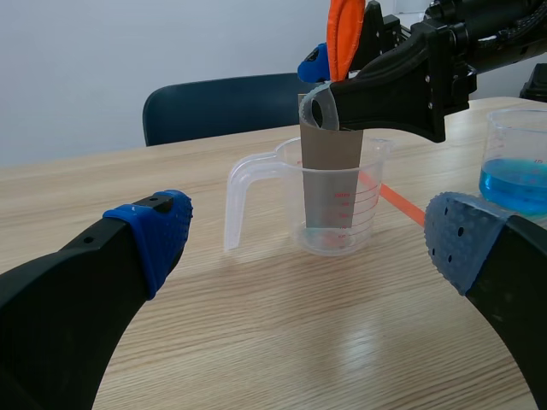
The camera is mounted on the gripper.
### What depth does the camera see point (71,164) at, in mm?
About 533 millimeters.

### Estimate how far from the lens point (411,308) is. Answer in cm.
About 23.4 centimeters.

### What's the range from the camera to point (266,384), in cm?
About 19.1 centimeters.

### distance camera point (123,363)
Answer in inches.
About 8.2 inches.

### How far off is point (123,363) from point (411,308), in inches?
About 7.6 inches.

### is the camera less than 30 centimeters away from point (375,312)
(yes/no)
Yes.

